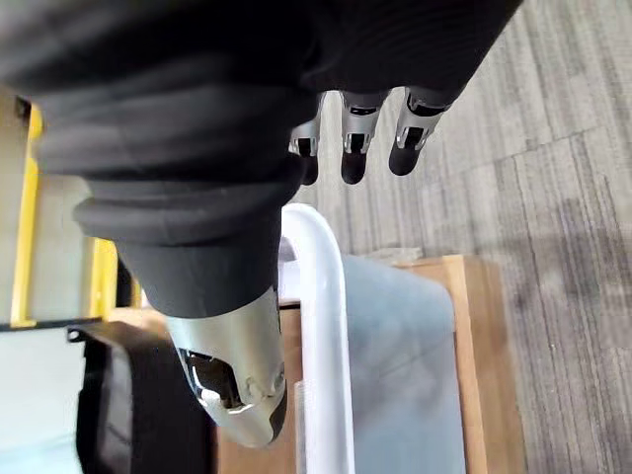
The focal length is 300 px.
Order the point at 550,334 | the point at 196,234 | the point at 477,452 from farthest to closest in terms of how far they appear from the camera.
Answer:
the point at 550,334
the point at 477,452
the point at 196,234

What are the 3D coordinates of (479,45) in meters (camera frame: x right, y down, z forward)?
(0.038, -0.045, 0.066)

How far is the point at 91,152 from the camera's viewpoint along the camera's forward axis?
0.048m

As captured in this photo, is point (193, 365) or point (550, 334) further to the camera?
point (550, 334)

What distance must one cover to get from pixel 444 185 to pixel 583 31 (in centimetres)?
31.0

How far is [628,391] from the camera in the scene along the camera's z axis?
404 millimetres

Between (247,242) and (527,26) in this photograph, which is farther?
(527,26)

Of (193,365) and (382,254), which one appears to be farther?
(382,254)

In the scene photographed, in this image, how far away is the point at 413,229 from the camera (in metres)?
0.638

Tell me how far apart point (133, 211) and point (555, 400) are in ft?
2.054

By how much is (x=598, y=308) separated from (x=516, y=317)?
10.5 cm

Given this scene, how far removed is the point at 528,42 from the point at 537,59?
3.9 cm

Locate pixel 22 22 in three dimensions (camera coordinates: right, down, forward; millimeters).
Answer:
(-39, -30, 39)

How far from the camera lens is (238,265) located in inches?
2.46

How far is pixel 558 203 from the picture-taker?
1.562 ft

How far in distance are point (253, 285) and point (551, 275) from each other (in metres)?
0.570

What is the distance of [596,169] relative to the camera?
0.448 metres

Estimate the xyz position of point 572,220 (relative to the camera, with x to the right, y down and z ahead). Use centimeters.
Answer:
(40.7, -4.2, 46.3)

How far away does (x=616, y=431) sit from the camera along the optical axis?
407mm

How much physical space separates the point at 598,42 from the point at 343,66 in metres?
0.662

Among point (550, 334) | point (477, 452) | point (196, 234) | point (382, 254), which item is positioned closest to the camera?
point (196, 234)

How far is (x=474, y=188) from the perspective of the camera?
563mm

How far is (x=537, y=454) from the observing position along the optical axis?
1.528ft
